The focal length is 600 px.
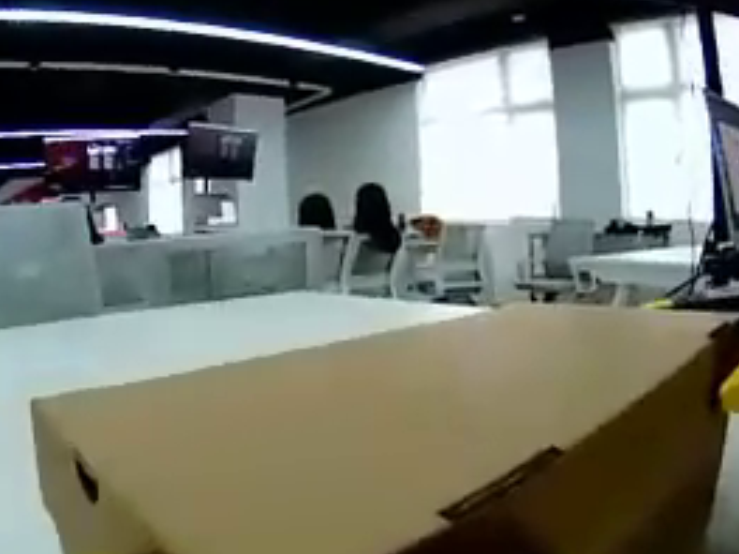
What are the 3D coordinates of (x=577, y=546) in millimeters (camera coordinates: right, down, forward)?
(53, 66, 131)

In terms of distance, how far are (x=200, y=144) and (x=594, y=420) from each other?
3765mm

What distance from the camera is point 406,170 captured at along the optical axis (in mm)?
6155

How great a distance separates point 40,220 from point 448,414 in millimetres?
1185

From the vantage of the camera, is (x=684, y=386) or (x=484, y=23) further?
(x=484, y=23)

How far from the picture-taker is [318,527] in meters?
0.095

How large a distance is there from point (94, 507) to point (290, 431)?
0.172ft

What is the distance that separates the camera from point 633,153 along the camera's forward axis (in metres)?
4.693

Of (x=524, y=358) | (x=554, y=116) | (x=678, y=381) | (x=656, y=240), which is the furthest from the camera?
(x=554, y=116)

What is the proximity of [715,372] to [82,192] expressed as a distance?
361.3 centimetres

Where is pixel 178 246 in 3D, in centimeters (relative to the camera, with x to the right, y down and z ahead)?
(-44.2, -7.5, 132.8)

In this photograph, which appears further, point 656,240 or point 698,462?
point 656,240

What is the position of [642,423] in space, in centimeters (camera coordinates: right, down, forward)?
(8.0, 4.1, 15.7)

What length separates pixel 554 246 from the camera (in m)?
4.766

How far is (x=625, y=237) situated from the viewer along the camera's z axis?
4439 millimetres

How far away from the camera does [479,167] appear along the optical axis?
5.762 m

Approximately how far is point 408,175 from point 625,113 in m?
2.351

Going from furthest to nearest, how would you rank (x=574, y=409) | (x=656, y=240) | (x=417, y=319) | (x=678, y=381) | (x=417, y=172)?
(x=417, y=172) > (x=656, y=240) > (x=417, y=319) > (x=678, y=381) > (x=574, y=409)

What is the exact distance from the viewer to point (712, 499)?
252 mm

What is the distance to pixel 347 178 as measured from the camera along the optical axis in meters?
6.584

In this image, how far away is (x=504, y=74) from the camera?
5495 millimetres

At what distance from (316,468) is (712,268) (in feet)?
3.230
